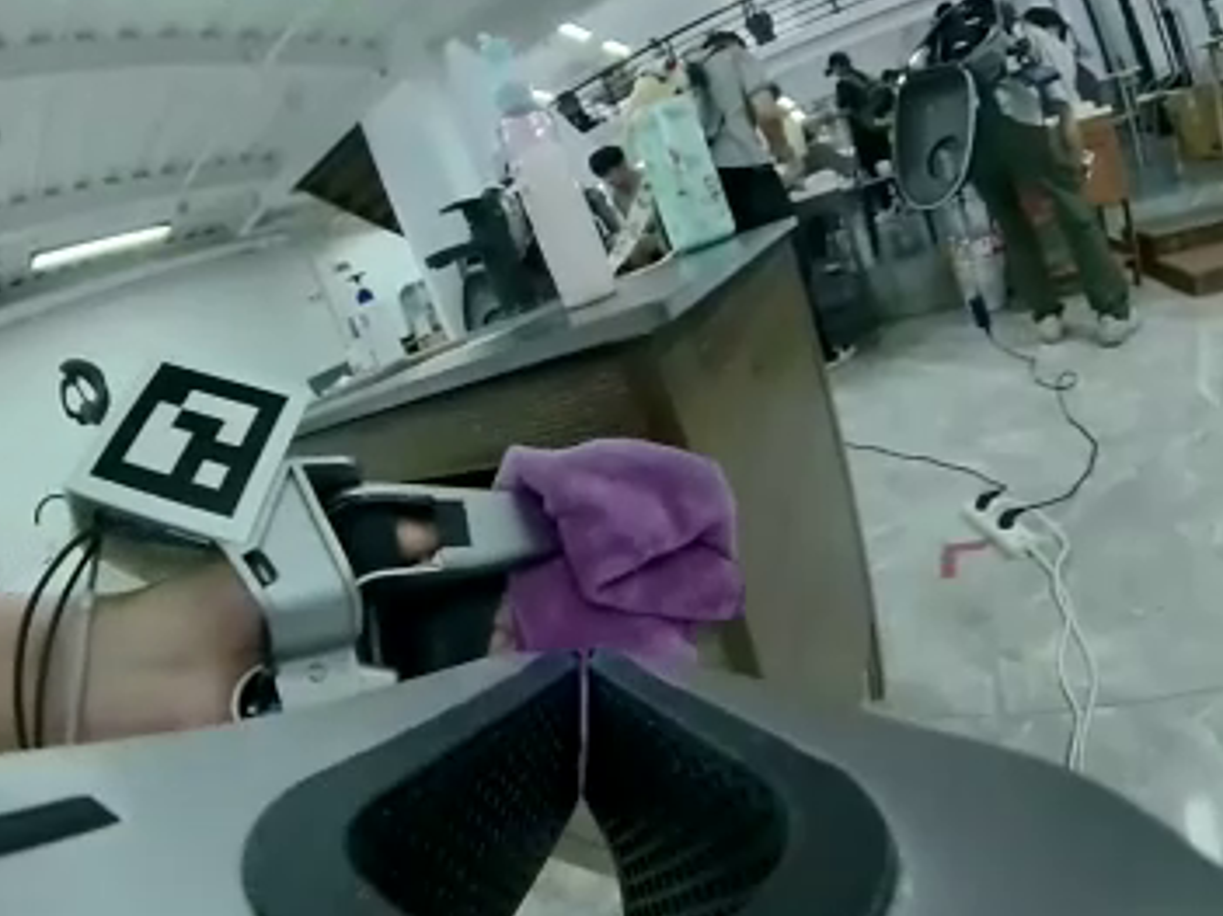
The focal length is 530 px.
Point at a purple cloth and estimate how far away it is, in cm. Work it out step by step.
Position in the image: (642, 572)
Edge pixels: (542, 561), (732, 543)
Apparent span = √((732 − 542)² + (561 − 543)²) = 191 px
Physical span ≈ 7.8 cm
Depth = focal length × physical span ÷ apparent span = 530 × 7.8 ÷ 191 = 21.6 cm
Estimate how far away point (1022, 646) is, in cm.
66.4
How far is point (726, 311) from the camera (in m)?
0.324
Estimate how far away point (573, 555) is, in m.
0.203
